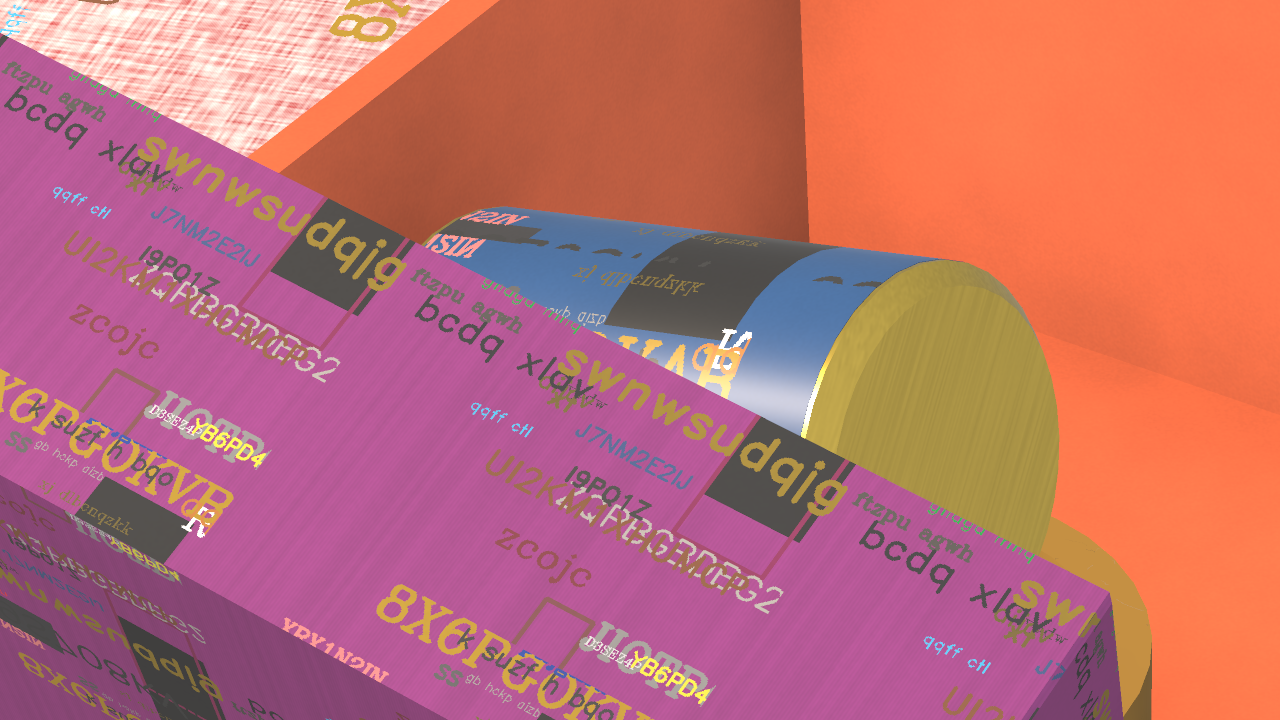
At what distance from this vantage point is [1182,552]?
1.014 m

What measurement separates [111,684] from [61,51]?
508mm

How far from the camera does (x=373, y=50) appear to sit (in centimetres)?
118.5

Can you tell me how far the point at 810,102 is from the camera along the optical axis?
3.545 ft

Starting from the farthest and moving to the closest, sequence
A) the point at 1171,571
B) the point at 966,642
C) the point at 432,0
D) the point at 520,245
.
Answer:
the point at 432,0, the point at 1171,571, the point at 520,245, the point at 966,642

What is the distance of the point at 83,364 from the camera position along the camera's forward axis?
0.666 m

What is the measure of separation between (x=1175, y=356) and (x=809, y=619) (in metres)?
0.435

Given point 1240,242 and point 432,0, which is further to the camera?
point 432,0

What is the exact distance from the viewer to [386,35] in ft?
3.903

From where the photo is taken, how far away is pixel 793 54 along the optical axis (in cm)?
107.2

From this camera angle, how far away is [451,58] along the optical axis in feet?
3.160

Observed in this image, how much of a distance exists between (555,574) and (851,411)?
0.775 ft

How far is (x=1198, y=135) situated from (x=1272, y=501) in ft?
0.242

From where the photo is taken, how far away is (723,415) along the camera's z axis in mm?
650

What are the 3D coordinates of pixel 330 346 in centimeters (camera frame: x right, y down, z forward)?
(-4.0, -0.2, 66.3)

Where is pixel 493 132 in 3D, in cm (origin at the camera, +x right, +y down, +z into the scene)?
(-2.8, -4.3, 98.3)

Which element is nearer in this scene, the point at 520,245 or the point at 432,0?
the point at 520,245

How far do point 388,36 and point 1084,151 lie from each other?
0.210 meters

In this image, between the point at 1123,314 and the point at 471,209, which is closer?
the point at 471,209

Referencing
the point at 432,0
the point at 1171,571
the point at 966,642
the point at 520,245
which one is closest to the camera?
the point at 966,642

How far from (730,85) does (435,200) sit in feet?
0.333

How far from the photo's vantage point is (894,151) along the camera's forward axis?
3.523 ft

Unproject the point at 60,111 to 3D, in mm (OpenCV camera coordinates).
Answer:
(-77, -33, 688)
